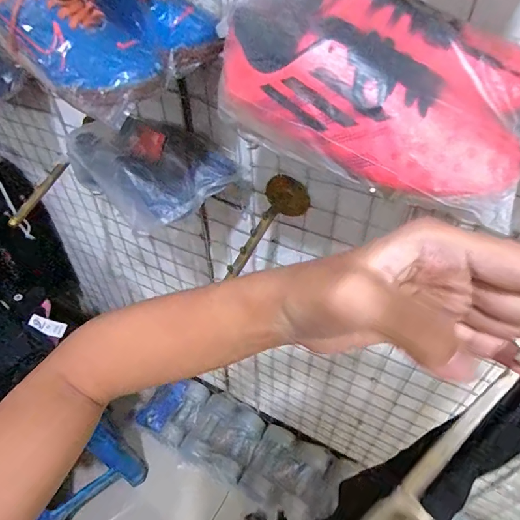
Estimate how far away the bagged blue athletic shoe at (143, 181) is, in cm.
57.4
